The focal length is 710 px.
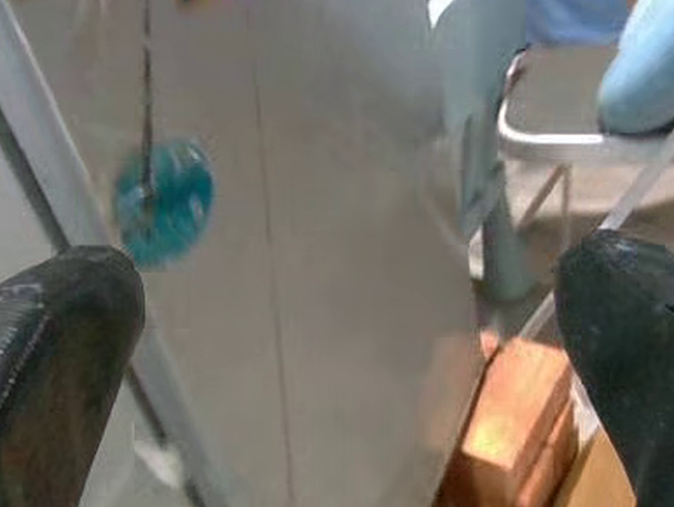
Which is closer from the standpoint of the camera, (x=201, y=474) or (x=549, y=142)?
(x=201, y=474)

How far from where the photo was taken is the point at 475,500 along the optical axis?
0.90m

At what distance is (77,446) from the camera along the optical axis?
77mm

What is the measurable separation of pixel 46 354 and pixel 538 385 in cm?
90.9

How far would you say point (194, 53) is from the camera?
1.348 ft

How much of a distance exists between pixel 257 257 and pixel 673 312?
41.0 cm

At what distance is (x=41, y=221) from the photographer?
0.36 meters

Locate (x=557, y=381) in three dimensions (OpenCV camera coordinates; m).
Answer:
(0.282, 0.165, 0.921)

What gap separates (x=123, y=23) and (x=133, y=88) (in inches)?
1.32

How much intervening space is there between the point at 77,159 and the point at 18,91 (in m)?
0.04

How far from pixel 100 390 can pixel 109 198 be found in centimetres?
30.2

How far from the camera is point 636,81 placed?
2.910ft

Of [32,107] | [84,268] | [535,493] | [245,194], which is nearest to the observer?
[84,268]

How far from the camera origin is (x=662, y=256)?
85mm

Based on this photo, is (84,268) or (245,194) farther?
(245,194)

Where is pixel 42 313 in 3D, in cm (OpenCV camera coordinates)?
(-3.0, 0.6, 7.0)

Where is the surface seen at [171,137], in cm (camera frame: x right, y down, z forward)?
(-9.4, -6.6, 40.0)

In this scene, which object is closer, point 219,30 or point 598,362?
point 598,362

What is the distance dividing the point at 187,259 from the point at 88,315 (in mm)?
347

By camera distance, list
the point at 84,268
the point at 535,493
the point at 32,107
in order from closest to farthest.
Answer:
the point at 84,268 < the point at 32,107 < the point at 535,493

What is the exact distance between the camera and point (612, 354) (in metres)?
0.09

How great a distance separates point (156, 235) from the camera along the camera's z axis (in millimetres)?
397

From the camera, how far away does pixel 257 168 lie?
468 mm
